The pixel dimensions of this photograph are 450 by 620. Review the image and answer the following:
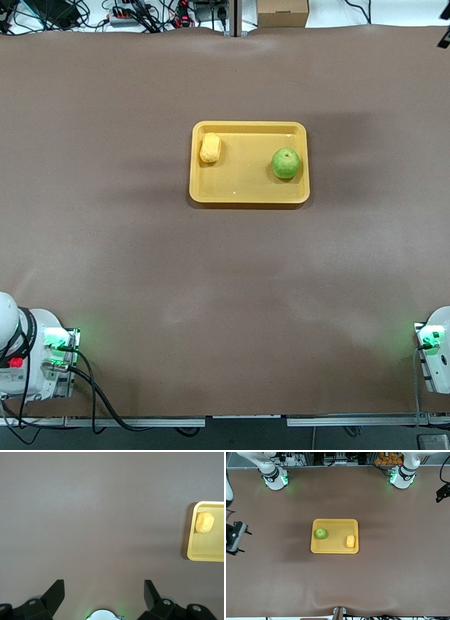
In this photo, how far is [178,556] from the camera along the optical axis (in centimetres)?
63.1

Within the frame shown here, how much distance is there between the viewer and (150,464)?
0.557 meters

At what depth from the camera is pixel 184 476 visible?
0.562m

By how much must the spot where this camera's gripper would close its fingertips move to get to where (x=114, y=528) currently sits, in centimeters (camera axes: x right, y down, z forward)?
(1.7, -10.3, 45.3)

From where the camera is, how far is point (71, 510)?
0.607 meters

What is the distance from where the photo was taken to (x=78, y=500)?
59.8cm

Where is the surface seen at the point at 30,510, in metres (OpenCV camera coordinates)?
(-0.377, -0.124, 0.613)

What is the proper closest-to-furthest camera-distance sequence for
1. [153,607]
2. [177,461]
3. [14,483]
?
[153,607] < [177,461] < [14,483]

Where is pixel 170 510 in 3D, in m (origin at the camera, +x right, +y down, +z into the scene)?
(0.254, -0.118, 0.592)

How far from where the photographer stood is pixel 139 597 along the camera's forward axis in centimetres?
68.0

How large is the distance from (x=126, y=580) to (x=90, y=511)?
37.5 cm

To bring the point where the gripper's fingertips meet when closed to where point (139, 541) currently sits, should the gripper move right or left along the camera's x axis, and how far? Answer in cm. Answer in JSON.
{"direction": "right", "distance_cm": 13.0}

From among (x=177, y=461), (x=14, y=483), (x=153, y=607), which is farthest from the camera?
(x=14, y=483)

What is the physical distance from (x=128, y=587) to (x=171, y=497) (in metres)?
0.464

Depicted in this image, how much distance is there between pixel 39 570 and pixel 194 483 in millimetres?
819

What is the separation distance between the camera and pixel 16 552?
657 mm

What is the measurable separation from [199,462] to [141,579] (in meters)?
0.568

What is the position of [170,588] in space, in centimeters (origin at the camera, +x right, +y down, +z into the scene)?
(28.2, 25.1, 66.5)

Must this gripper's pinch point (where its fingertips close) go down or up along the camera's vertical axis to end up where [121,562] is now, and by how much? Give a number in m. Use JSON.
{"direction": "down", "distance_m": 0.055}

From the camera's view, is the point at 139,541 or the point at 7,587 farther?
the point at 7,587

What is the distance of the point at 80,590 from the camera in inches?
26.96

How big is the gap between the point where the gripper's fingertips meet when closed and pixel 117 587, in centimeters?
54.6

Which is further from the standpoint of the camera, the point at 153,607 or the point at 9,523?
the point at 9,523

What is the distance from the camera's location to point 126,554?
63.9cm

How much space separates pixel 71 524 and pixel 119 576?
1.109 feet

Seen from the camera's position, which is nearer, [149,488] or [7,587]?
[149,488]

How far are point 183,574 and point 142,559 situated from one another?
213 mm
